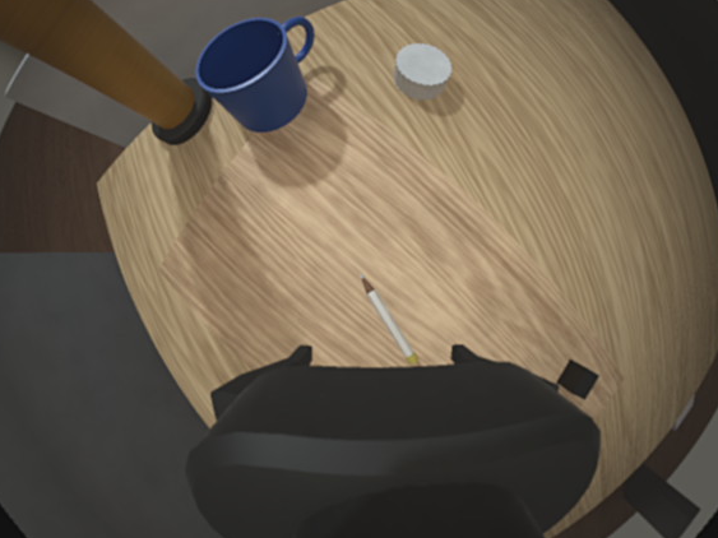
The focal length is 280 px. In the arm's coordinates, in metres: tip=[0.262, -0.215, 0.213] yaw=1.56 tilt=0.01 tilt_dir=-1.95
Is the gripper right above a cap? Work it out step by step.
Cap: pixel (421, 72)
Going straight down, the gripper lands at: (376, 310)
Offset right in the picture ≈ 0.045 m
Offset up in the picture ≈ 0.239 m
Picture right, in the arm's axes = (cos(yaw), sin(yaw)) = (cos(1.56), sin(1.56)) = (0.011, 1.000)
Picture up, in the arm's axes = (-sin(yaw), cos(yaw)) = (-1.000, 0.011)
Move = offset right × picture right + offset up × picture up = 0.045 × (0.011, 1.000) + 0.239 × (-1.000, 0.011) = (-0.239, 0.048) m
Target = tip + move = (0.262, -0.215) + (-0.239, 0.048) = (0.023, -0.167) m
Length of the move = √((-0.239)² + 0.048²) = 0.244 m
Lined up (within 0.02 m)? 0.244 ≥ 0.02, so no
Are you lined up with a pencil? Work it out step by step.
Pencil: pixel (389, 321)
Going straight down, the gripper lands at: (376, 310)
Offset right in the picture ≈ 0.012 m
Offset up in the picture ≈ -0.010 m
Picture right, in the arm's axes = (cos(yaw), sin(yaw)) = (cos(1.56), sin(1.56)) = (0.011, 1.000)
Picture up, in the arm's axes = (-sin(yaw), cos(yaw)) = (-1.000, 0.011)
Move = offset right × picture right + offset up × picture up = 0.012 × (0.011, 1.000) + (-0.010) × (-1.000, 0.011) = (0.010, 0.012) m
Target = tip + move = (0.262, -0.215) + (0.010, 0.012) = (0.272, -0.203) m
Length of the move = √(0.010² + 0.012²) = 0.016 m
Lined up (within 0.02 m)? 0.016 < 0.02, so yes
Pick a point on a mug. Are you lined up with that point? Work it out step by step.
Mug: pixel (248, 60)
Going straight down, the gripper lands at: (376, 310)
Offset right in the picture ≈ -0.141 m
Offset up in the picture ≈ 0.266 m
Picture right, in the arm's axes = (cos(yaw), sin(yaw)) = (cos(1.56), sin(1.56)) = (0.011, 1.000)
Picture up, in the arm's axes = (-sin(yaw), cos(yaw)) = (-1.000, 0.011)
Move = offset right × picture right + offset up × picture up = -0.141 × (0.011, 1.000) + 0.266 × (-1.000, 0.011) = (-0.268, -0.138) m
Target = tip + move = (0.262, -0.215) + (-0.268, -0.138) = (-0.006, -0.353) m
Length of the move = √((-0.268)² + (-0.138)²) = 0.301 m
Lined up (within 0.02 m)? 0.301 ≥ 0.02, so no
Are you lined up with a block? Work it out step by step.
Block: pixel (578, 379)
Going straight down, the gripper lands at: (376, 310)
Offset right in the picture ≈ 0.242 m
Offset up in the picture ≈ -0.092 m
Picture right, in the arm's axes = (cos(yaw), sin(yaw)) = (cos(1.56), sin(1.56)) = (0.011, 1.000)
Picture up, in the arm's axes = (-sin(yaw), cos(yaw)) = (-1.000, 0.011)
Move = offset right × picture right + offset up × picture up = 0.242 × (0.011, 1.000) + (-0.092) × (-1.000, 0.011) = (0.095, 0.241) m
Target = tip + move = (0.262, -0.215) + (0.095, 0.241) = (0.357, 0.026) m
Length of the move = √(0.095² + 0.241²) = 0.259 m
Lined up (within 0.02 m)? 0.259 ≥ 0.02, so no
